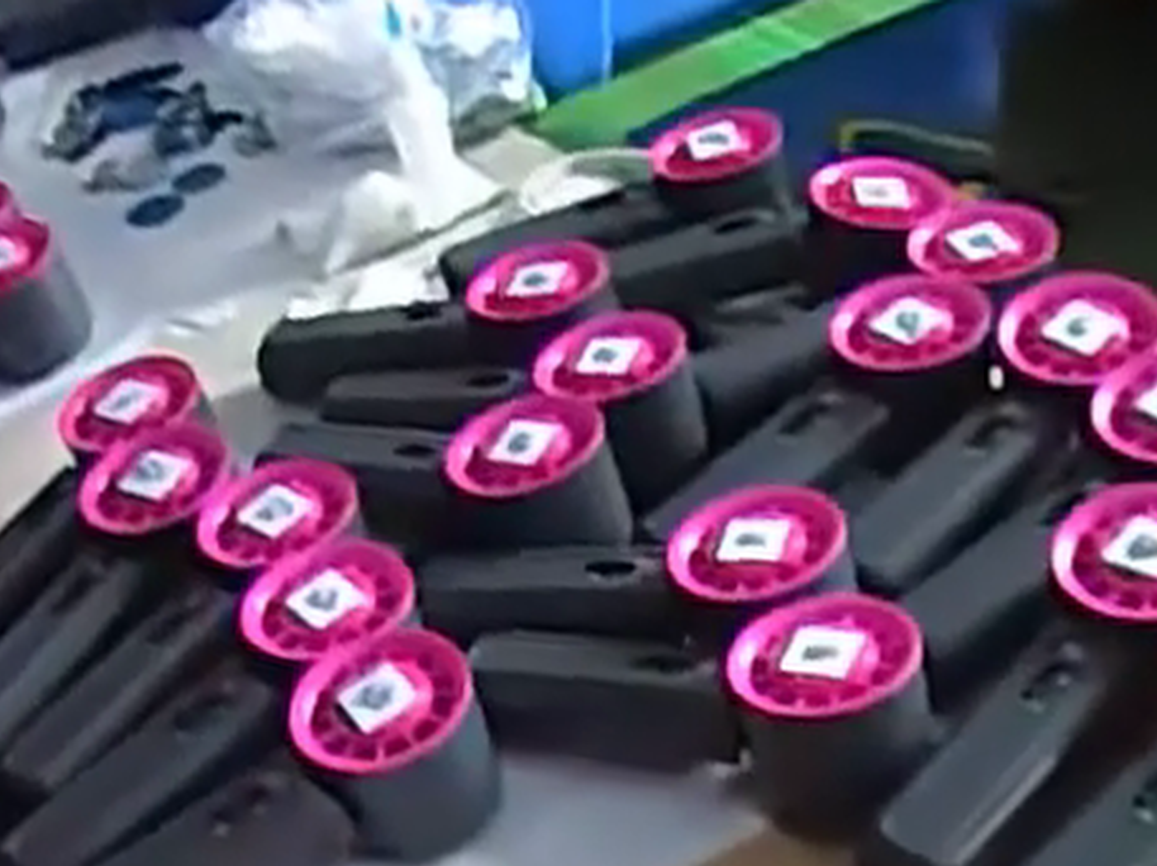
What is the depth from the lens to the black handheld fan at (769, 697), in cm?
64.0
